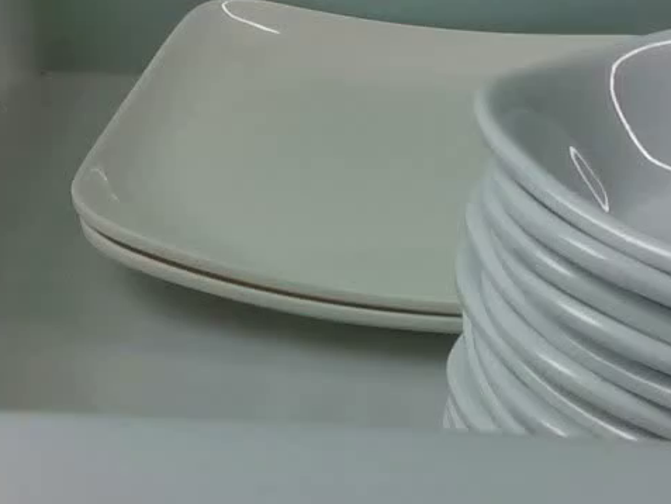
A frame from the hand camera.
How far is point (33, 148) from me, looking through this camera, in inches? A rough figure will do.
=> Roughly 22in from the viewpoint.
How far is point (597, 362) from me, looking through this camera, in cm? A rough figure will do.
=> 23cm, roughly.
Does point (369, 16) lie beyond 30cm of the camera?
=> Yes.
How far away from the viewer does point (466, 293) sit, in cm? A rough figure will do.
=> About 26cm from the camera.
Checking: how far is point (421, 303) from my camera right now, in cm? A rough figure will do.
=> About 40cm.
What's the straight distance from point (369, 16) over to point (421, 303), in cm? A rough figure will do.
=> I get 25cm.
